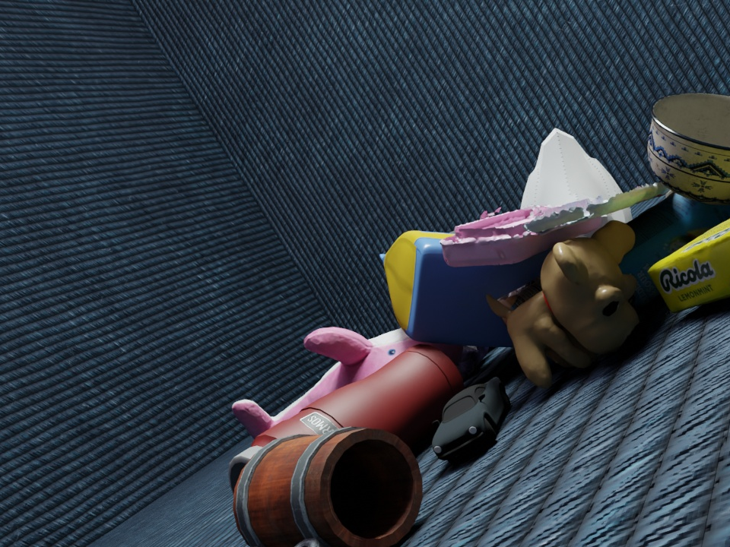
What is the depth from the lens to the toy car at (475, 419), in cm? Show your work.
Edges: (493, 377), (454, 461)
Real span across the line of sight ≈ 6.9 cm
Apparent span = sqrt((493 - 454)^2 + (461 - 377)^2) = 93 px
Focal length ≈ 700 px
Depth = focal length * real span / apparent span = 700 * 6.9 / 93 = 51.9 cm
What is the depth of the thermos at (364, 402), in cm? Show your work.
Edges: (230, 488), (455, 362)
Real span across the line of sight ≈ 21.6 cm
Apparent span = sqrt((455 - 230)^2 + (488 - 362)^2) = 258 px
Depth = focal length * real span / apparent span = 700 * 21.6 / 258 = 58.6 cm
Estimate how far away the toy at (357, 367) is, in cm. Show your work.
Edges: (241, 424), (460, 347)
Real span across the line of sight ≈ 24.8 cm
Apparent span = sqrt((460 - 241)^2 + (424 - 347)^2) = 232 px
Depth = focal length * real span / apparent span = 700 * 24.8 / 232 = 74.8 cm
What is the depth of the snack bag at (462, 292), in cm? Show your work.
Edges: (381, 257), (544, 257)
Real span across the line of sight ≈ 17.3 cm
Apparent span = 544 - 381 = 163 px
Depth = focal length * real span / apparent span = 700 * 17.3 / 163 = 74.3 cm
